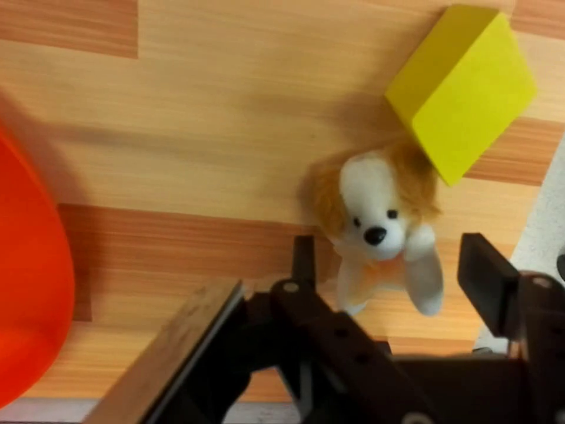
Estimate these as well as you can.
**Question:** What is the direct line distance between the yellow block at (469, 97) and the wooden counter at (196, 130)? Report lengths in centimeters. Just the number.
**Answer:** 10.1

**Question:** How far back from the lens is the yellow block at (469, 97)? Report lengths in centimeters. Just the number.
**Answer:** 12.8

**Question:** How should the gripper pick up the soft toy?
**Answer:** Close the jaws gently around its body so the soft toy is held securely without being crushed.

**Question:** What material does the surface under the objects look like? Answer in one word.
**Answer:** Wood

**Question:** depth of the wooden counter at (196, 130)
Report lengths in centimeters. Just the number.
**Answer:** 17.3

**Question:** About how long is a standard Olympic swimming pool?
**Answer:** A standard Olympic swimming pool is 50 metres long.

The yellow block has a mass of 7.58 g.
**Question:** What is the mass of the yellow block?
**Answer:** The yellow block has a mass of 7.58 g.

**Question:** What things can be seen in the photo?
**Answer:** A plush dog, a yellow block, part of a rounded red-orange object and a black gripper are in view over a wood-patterned surface.

